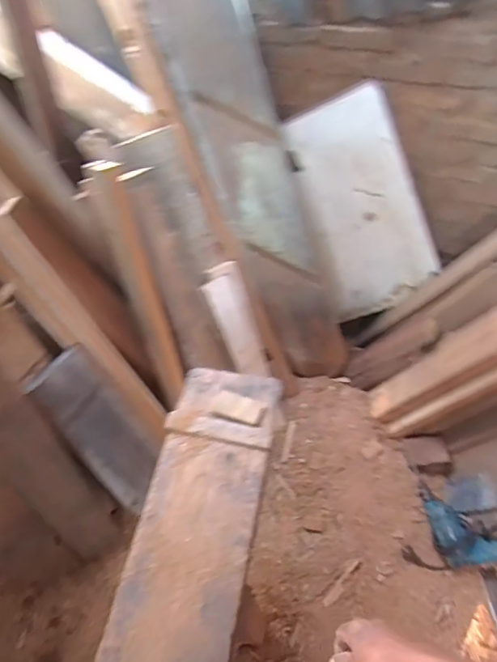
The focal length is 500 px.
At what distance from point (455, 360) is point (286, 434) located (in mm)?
513

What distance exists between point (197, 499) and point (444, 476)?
34.23 inches

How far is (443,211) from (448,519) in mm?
866

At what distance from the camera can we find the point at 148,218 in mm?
1126

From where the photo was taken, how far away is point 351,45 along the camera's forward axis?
43.78 inches

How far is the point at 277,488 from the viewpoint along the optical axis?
1387mm

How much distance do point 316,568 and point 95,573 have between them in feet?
1.82

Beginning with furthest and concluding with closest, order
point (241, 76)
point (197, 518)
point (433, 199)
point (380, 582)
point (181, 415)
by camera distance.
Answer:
point (433, 199), point (380, 582), point (241, 76), point (181, 415), point (197, 518)

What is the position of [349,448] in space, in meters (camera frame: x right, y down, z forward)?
(0.290, 0.339, 1.445)

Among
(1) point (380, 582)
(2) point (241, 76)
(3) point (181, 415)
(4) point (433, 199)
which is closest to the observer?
(3) point (181, 415)

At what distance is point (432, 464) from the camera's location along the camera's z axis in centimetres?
142.6

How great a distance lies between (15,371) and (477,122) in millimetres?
1250

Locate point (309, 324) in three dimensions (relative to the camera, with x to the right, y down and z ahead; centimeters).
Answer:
(17.7, -1.8, 145.4)

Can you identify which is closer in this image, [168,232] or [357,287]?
[168,232]

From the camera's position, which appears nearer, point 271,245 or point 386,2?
point 386,2

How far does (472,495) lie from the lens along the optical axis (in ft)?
4.45

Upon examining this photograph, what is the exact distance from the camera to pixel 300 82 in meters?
1.20

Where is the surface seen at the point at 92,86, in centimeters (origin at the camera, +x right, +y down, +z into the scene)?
(-37.1, -58.1, 119.4)

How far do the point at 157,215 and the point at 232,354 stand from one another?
1.333 feet

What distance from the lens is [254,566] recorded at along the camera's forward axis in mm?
1277

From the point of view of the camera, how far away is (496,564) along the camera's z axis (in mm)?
1258

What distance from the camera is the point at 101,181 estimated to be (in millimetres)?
1001

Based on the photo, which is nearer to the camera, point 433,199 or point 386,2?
point 386,2
